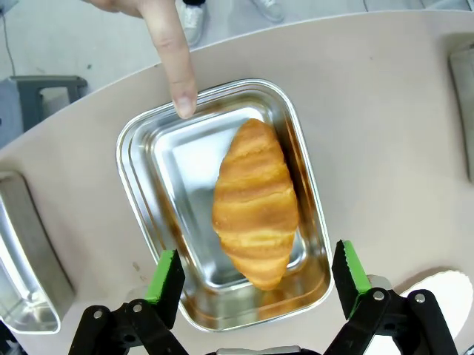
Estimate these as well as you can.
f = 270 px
1. Check the length of the golden-brown bread located at x=255, y=203. I need it in inches.
Approximately 4.6 inches
2. How much jaw opening does the golden-brown bread located at x=255, y=203 require (inches)?
Approximately 2.6 inches
3. Tell me the distance between the steel container located at x=148, y=148 and the golden-brown bread located at x=255, y=203. I need it in inches.
Approximately 3.9 inches
